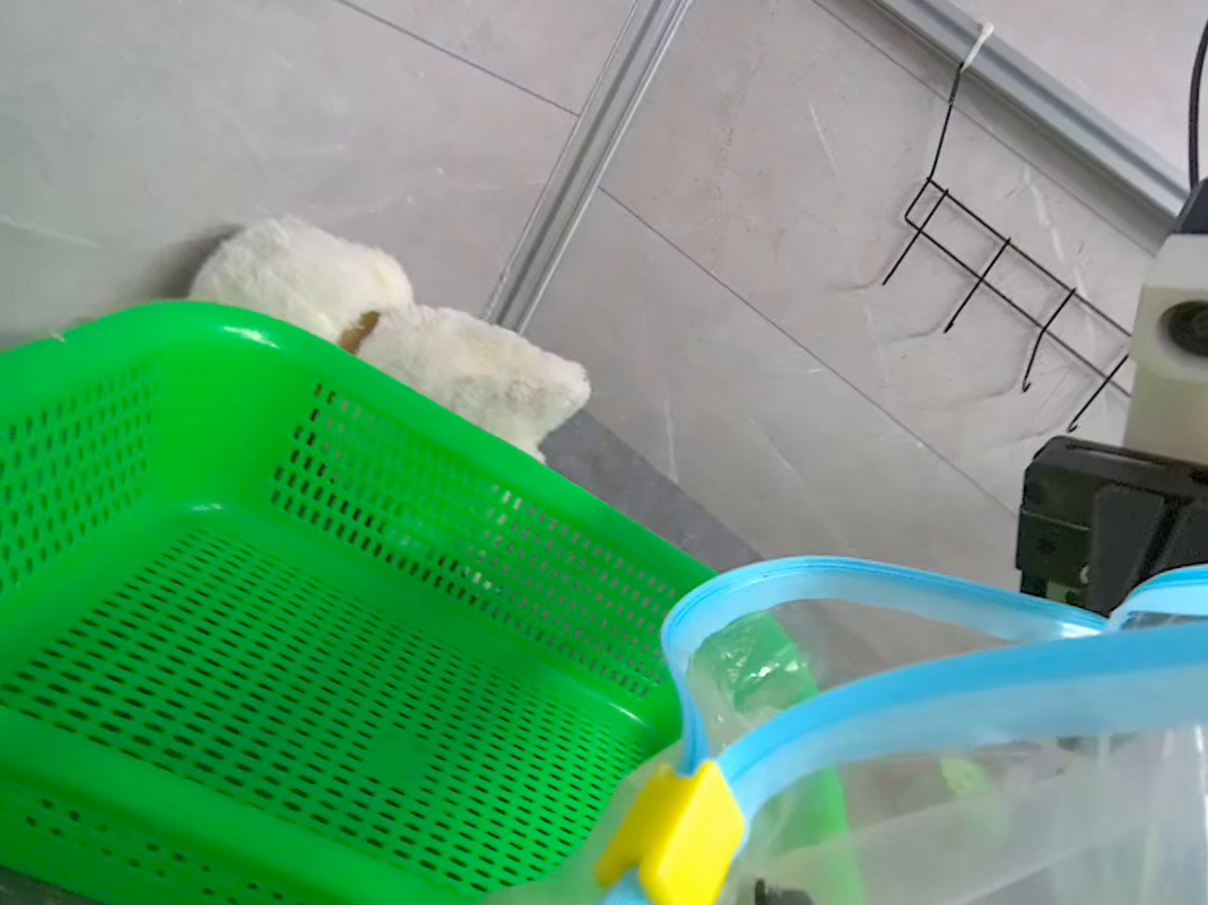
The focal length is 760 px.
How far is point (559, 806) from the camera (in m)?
0.383
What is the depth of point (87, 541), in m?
0.326
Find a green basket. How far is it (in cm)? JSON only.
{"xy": [218, 641], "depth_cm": 33.9}
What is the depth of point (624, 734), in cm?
45.1
